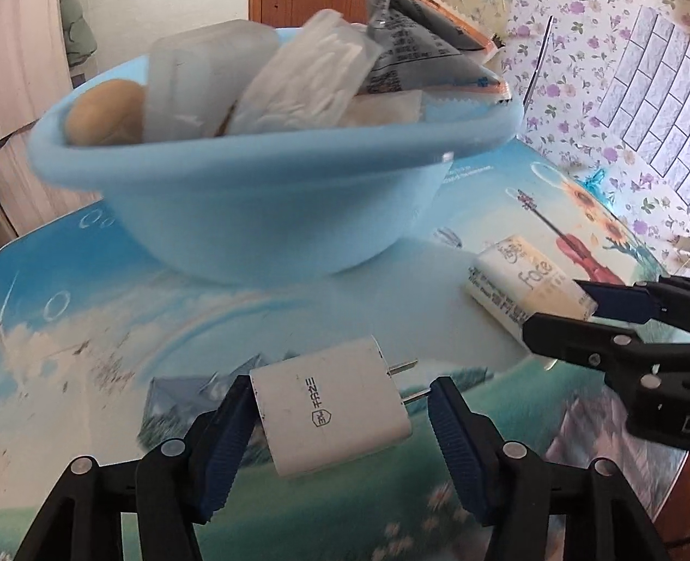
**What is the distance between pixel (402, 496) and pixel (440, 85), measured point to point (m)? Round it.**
roughly 0.15 metres

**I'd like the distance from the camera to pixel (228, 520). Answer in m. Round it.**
roughly 0.09 metres

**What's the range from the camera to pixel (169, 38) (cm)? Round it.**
roughly 8 centimetres

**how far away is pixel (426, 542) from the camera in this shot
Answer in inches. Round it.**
roughly 4 inches

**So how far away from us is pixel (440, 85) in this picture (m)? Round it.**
roughly 0.11 metres

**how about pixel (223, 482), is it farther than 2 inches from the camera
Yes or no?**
yes

